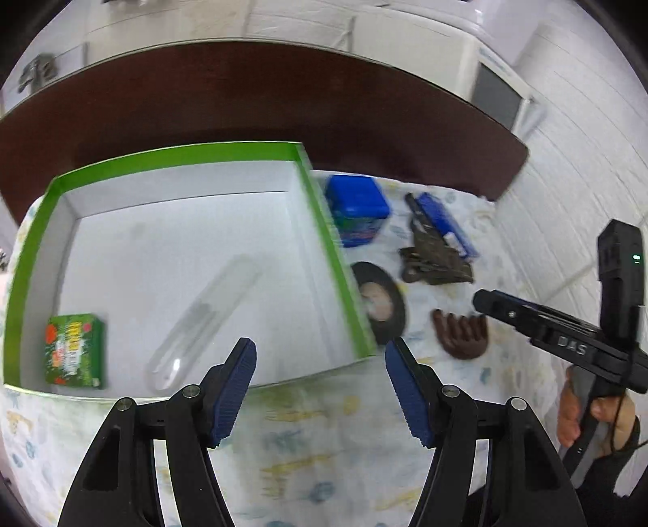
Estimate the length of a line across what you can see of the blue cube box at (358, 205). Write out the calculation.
Physical size ~ 7.2 cm
Edge pixels: (347, 175), (371, 241)
Apparent size = sqrt((371 - 347)**2 + (241 - 175)**2) = 70 px
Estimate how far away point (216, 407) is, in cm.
6.6
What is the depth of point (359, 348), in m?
0.152
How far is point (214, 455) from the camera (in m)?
0.134
